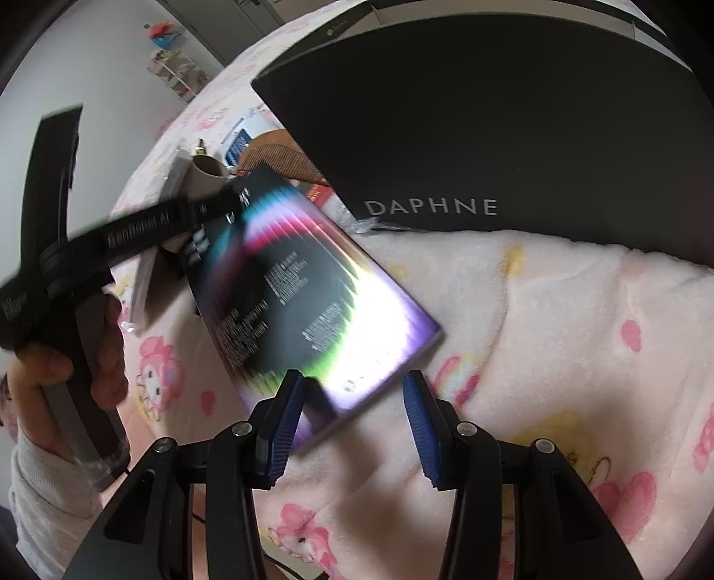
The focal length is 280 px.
The black DAPHNE box at (490, 116) — depth? I need it in cm. Use a full sentence.
The distance between the lens and the black DAPHNE box at (490, 116) is 7.1 cm.
Which one's nearer, point (371, 213) or point (487, 151)? Use a full sentence.
Looking at point (371, 213) and point (487, 151), what sits nearer the lens is point (487, 151).
Determine whether point (581, 341) is located at a distance greater than 20 cm from the camera. Answer yes or no.
no
what depth is point (217, 340) at
I need it in cm. Use a full sentence.
The distance between the camera and point (217, 340) comes out to 15.3 cm.
Taking depth into account, what's the distance between the black DAPHNE box at (490, 116) and point (487, 151)? I need it in cm. Use a full sentence.
Between the black DAPHNE box at (490, 116) and point (487, 151), the distance is 1.7 cm.
distance camera point (481, 358)
I need it in cm. Use a full sentence.
Measured from the camera, point (481, 358) is 10.3 cm away.
Point (290, 455) or point (536, 188), farther from camera? Use a full sentence.
Between point (290, 455) and point (536, 188), the more distant from the lens is point (290, 455).
